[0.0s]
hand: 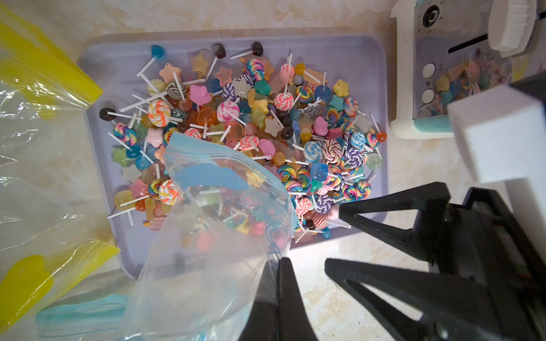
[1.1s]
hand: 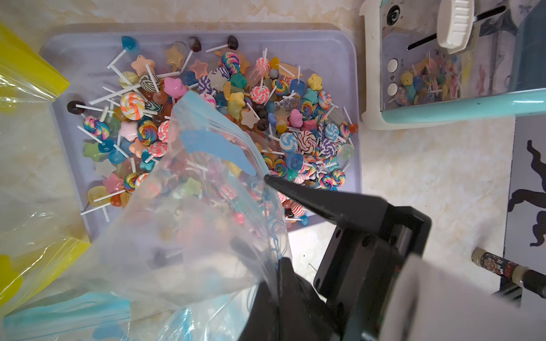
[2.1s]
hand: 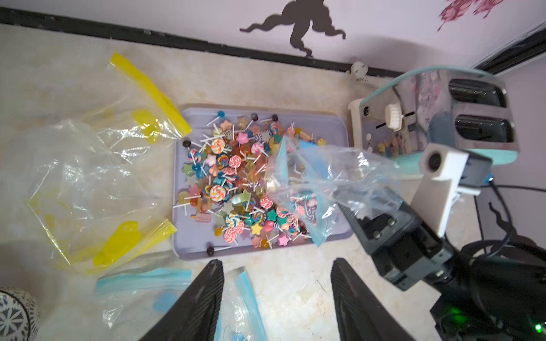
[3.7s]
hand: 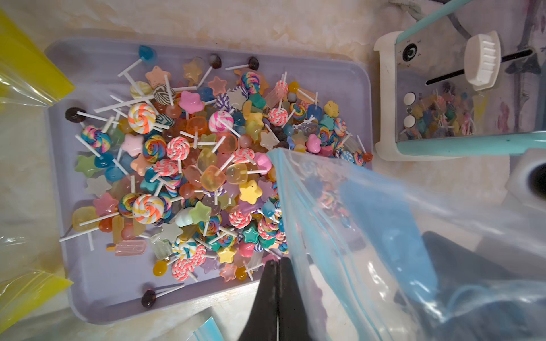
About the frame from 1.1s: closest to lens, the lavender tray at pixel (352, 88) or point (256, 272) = Point (256, 272).
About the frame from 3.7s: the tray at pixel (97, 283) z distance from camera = 19.7 cm.
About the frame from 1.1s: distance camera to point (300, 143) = 25.3 cm.
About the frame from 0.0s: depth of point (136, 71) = 21.9 cm.
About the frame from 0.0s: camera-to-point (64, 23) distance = 20.4 cm.
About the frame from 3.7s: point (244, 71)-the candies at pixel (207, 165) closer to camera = The candies at pixel (207, 165).
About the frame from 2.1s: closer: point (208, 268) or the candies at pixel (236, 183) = Point (208, 268).
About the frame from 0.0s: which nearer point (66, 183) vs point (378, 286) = Point (378, 286).
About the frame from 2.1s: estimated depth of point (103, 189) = 32.5 cm.
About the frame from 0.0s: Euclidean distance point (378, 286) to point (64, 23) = 37.1 cm.
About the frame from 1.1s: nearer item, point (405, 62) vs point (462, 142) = Point (405, 62).
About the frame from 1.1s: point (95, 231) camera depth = 22.6 cm.
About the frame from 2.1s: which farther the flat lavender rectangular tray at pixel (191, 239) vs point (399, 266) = The flat lavender rectangular tray at pixel (191, 239).
